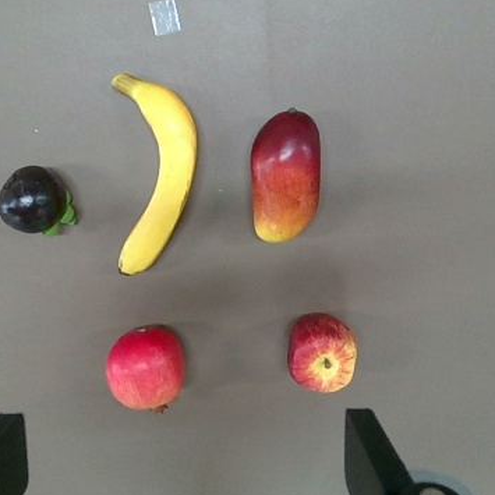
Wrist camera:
<question>camera to the banana distance pls</question>
<answer>19.1 inches</answer>
<question>gap between jaw tips and the apple at (322,349)?</question>
<answer>14.0 inches</answer>
<question>The gripper must shift which way to line up with the banana, left or right?</question>
<answer>Left</answer>
<question>State the up/down offset of the banana from the gripper's pointing line in the gripper's frame.</question>
<answer>Up: 4.8 inches</answer>
